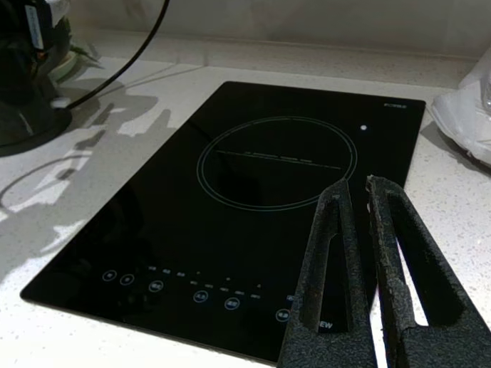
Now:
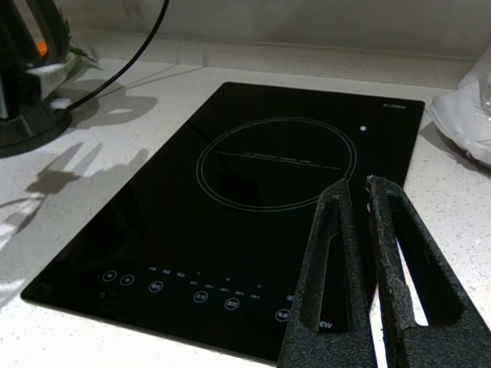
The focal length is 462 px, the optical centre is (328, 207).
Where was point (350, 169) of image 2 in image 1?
[351, 169]
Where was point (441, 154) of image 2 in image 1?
[442, 153]
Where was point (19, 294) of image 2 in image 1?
[18, 293]
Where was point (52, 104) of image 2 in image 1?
[52, 104]
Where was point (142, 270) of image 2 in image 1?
[142, 270]
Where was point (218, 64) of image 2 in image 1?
[219, 63]
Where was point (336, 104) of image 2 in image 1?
[337, 104]
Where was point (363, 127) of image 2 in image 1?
[363, 127]
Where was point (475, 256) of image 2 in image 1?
[476, 256]
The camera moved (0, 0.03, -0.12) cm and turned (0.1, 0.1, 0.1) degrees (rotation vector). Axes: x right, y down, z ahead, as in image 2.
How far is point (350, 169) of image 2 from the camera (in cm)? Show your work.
Match in image 1: (351, 169)
Lens distortion: small
Without the rotation = (351, 169) rotated by (-0.1, -0.1, -0.1) degrees = (350, 170)
Parallax in y = 170 − 169 = 1 px, too small to triangulate
Depth ≈ 54.3 cm
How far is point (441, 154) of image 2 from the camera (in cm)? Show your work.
Match in image 1: (442, 153)
Lens distortion: small
Without the rotation = (442, 153) rotated by (-0.1, -0.1, -0.1) degrees = (441, 154)
Parallax in x = 441 − 441 = 0 px, too small to triangulate
Depth ≈ 56.3 cm
